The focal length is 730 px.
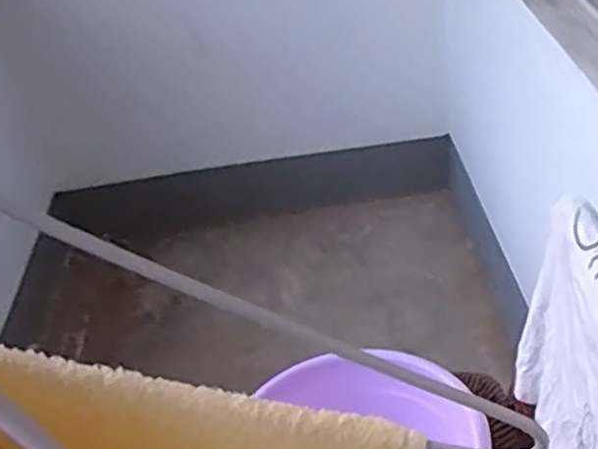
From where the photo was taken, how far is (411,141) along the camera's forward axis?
2532mm

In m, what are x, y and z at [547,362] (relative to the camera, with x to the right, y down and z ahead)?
(0.349, 0.193, 0.985)

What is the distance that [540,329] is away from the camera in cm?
97.7

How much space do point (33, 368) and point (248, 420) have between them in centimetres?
9.7

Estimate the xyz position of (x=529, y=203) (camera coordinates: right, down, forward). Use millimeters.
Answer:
(751, -72, 2328)

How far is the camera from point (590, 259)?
32.43 inches

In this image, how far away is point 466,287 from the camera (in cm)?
211.5

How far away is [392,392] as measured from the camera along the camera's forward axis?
1.011 meters

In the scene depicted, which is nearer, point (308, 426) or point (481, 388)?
point (308, 426)

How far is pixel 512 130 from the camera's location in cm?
239.2

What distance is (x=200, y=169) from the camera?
248.7 centimetres

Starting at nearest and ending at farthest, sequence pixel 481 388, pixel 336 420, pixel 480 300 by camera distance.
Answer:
pixel 336 420 → pixel 481 388 → pixel 480 300

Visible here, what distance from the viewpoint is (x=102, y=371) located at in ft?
1.076

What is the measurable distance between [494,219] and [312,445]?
2155 millimetres

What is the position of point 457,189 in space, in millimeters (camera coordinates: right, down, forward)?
(544, -125, 2501)

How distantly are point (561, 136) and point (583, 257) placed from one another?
1.577m

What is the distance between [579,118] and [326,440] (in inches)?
84.36

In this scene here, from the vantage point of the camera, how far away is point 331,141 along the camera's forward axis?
250.0cm

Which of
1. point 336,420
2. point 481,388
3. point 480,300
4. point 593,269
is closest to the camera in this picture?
point 336,420

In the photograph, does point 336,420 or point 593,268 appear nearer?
point 336,420

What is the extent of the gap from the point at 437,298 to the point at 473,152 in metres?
0.593

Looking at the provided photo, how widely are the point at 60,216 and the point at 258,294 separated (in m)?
0.664
